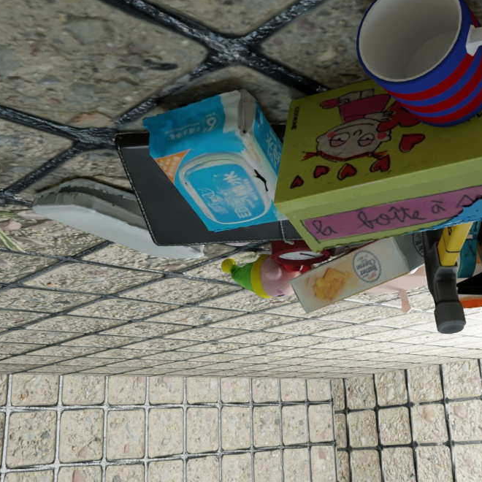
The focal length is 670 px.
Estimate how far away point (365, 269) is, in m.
0.91
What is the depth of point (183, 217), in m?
0.66
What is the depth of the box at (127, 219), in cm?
79.2
